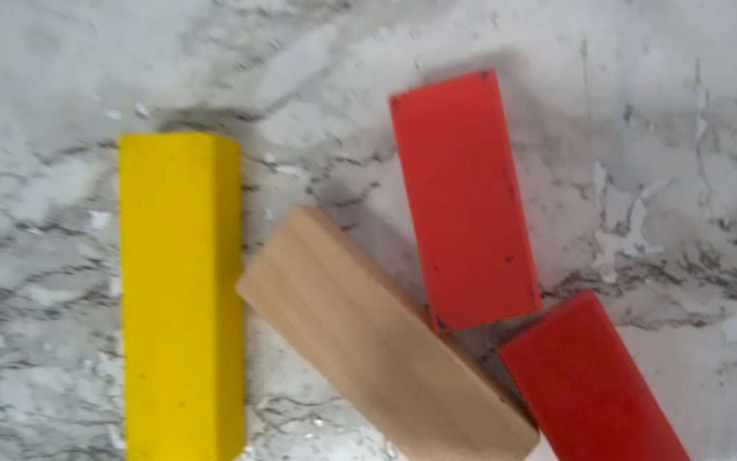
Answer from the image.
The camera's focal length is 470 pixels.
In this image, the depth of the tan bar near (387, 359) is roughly 128 mm.
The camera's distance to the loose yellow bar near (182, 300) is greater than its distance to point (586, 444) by 37 mm.
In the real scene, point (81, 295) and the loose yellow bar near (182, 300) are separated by 49 mm, point to point.
